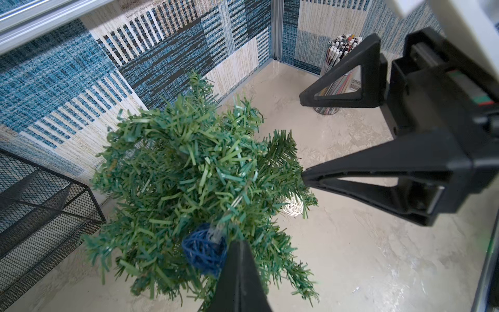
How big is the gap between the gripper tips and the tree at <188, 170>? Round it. 0.06 metres.
